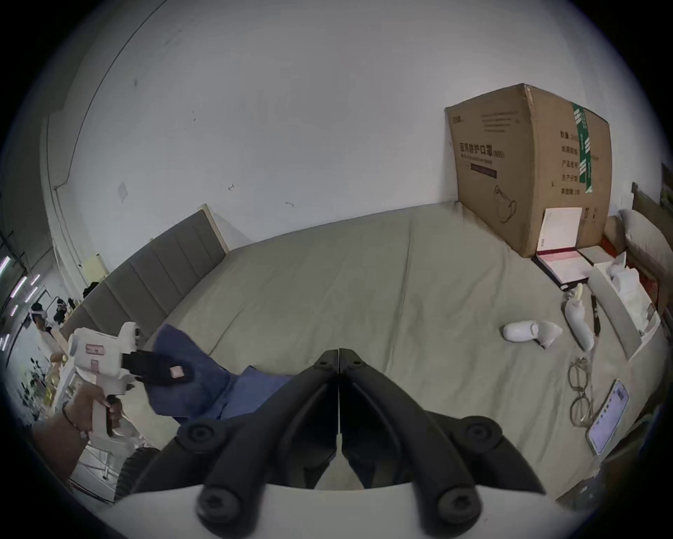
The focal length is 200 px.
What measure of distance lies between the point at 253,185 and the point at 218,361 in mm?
968

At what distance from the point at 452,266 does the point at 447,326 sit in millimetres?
215

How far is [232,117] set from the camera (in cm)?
80.6

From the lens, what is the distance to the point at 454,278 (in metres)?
0.46

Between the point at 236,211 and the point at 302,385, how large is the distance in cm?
130.6

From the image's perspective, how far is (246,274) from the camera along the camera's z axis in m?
0.85

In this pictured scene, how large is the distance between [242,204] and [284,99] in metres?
0.67

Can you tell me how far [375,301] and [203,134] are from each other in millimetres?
1345

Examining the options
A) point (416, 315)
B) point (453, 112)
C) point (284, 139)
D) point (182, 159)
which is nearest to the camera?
point (416, 315)

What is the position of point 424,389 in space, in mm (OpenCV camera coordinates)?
(145, 197, 269)

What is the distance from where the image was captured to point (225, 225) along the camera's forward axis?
120.6cm

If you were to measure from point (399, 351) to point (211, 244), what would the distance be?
1280 mm

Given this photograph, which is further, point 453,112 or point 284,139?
point 284,139

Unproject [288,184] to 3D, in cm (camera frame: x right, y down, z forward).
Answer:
(-26.3, -47.0, 101.3)

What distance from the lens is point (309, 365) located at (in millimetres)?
373

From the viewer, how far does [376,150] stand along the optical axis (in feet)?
2.82

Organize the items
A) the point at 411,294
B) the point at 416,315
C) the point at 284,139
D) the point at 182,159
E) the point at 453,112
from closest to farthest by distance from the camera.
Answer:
1. the point at 416,315
2. the point at 411,294
3. the point at 453,112
4. the point at 284,139
5. the point at 182,159

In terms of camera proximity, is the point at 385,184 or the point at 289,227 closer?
the point at 385,184

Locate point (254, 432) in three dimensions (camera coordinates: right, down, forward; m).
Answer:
(-0.025, 0.050, 0.044)

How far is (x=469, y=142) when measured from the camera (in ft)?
1.95

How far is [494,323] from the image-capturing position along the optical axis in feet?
1.03

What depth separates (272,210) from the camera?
1110 mm
